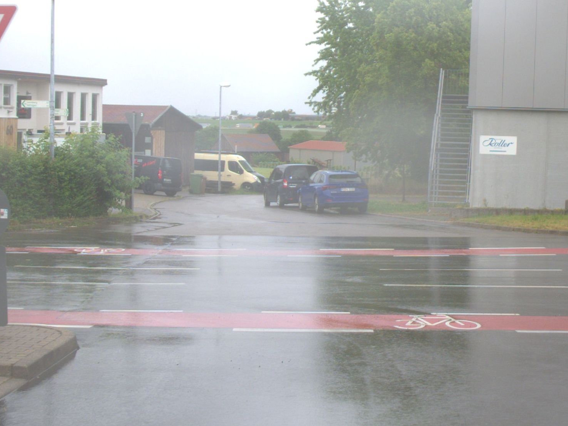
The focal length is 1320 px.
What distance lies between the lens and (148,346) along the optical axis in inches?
477

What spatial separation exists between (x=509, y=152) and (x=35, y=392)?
115 ft

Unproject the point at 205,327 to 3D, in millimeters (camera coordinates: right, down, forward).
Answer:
(-883, 1276, 14785)

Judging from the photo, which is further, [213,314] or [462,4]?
[462,4]

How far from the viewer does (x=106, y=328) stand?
14.4 metres

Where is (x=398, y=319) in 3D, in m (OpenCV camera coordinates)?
(1.35, 1.24, 15.62)

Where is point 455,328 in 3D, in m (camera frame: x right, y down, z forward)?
(1.90, 1.28, 14.74)

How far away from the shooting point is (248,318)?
1567 centimetres

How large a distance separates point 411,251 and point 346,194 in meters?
18.4

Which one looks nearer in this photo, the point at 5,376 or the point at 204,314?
the point at 5,376

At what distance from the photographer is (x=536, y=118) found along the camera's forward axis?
43497 mm

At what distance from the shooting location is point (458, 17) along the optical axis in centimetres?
7187

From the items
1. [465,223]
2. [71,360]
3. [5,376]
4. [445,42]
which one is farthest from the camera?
[445,42]

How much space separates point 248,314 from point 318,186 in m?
31.1

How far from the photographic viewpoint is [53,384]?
1084cm

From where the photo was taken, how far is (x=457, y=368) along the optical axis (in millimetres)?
11392

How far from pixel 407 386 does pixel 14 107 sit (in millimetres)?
47646

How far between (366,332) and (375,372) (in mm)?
3246

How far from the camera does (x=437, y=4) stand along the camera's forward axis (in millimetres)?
71666

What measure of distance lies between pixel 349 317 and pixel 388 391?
5.63m

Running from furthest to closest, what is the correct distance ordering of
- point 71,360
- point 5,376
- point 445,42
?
point 445,42 → point 71,360 → point 5,376

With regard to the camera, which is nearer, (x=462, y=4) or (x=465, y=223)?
(x=465, y=223)

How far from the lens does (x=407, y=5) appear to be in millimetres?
72057
